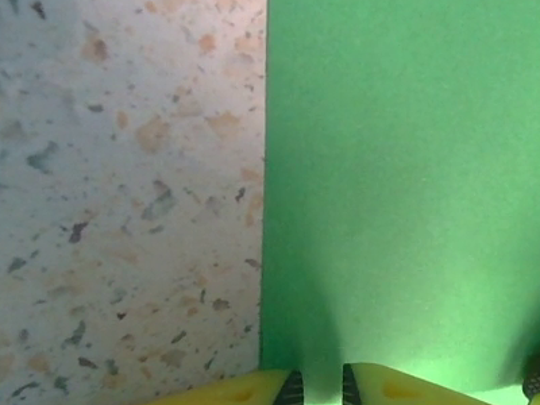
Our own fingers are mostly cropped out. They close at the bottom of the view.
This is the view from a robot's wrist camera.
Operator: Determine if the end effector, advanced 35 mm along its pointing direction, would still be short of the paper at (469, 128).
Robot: no
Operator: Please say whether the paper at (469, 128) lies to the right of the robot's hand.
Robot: yes
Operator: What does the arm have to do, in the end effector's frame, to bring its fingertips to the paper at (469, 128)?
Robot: 25 mm to the right; 43 mm up; 16 mm forward
